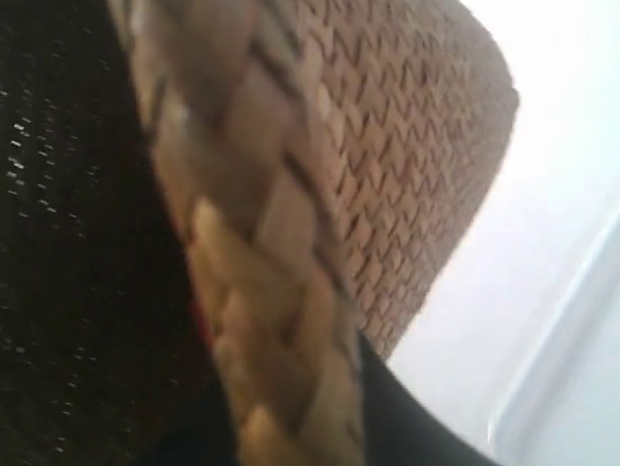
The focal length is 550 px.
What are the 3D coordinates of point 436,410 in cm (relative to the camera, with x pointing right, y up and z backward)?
(9.1, -12.7, -40.4)

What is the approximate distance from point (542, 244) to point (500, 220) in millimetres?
36

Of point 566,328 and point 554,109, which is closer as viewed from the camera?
point 566,328

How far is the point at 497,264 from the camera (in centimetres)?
43.6

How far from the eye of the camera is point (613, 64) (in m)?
0.480

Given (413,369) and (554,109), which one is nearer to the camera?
(413,369)

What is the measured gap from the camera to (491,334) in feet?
1.363

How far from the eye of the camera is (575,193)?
17.41 inches

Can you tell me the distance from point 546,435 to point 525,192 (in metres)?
0.184

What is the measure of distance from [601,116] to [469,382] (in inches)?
9.66

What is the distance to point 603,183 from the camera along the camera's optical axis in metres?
0.439

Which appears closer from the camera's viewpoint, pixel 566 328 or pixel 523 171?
pixel 566 328

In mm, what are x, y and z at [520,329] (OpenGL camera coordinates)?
(154, -70, -412)

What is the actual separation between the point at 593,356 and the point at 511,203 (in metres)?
0.129

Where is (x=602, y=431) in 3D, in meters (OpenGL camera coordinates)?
(0.190, -0.129, -0.372)

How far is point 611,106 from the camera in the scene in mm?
465

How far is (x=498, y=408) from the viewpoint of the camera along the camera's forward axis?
394 mm

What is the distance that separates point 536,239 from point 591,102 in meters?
0.133

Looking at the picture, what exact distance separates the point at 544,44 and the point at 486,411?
32.8 centimetres

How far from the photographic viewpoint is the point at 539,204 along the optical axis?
0.446 metres

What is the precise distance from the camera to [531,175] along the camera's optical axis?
1.503 ft
